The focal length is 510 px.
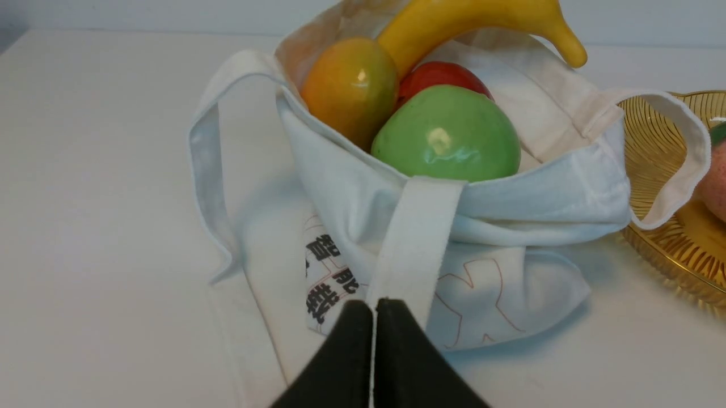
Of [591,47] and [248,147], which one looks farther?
[591,47]

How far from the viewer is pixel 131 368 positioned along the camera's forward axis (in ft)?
0.811

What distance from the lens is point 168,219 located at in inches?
12.64

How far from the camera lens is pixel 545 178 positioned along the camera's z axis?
216mm

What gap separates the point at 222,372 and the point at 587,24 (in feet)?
1.668

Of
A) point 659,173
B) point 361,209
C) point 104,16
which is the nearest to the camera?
point 361,209

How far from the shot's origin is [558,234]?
0.764ft

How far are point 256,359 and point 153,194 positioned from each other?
0.480 ft

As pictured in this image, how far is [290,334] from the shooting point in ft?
0.875

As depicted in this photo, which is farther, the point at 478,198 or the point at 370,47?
the point at 370,47

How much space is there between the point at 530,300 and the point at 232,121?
0.272 metres

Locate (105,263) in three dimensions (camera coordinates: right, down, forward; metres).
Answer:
(-0.148, 0.030, 0.293)

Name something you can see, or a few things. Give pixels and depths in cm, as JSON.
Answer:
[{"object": "bag", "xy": [510, 198], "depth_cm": 22.0}]

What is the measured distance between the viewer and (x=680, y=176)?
0.294 m

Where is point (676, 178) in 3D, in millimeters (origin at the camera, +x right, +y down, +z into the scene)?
(179, -19, 296)

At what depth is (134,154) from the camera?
14.42 inches

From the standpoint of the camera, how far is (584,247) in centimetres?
32.9

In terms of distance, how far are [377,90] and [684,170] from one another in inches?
7.10
